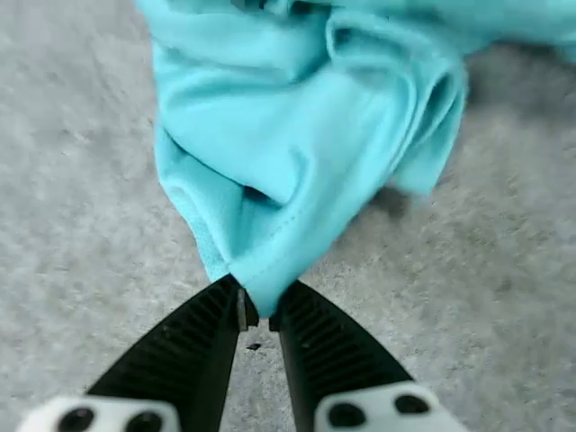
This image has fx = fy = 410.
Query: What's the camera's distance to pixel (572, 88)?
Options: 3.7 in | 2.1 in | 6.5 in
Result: 6.5 in
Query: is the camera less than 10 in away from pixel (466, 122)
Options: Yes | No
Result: Yes
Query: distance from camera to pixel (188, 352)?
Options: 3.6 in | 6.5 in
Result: 3.6 in
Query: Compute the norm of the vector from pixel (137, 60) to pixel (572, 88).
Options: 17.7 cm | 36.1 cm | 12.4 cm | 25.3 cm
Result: 17.7 cm
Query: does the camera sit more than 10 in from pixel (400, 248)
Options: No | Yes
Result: No
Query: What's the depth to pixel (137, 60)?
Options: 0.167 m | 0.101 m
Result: 0.167 m
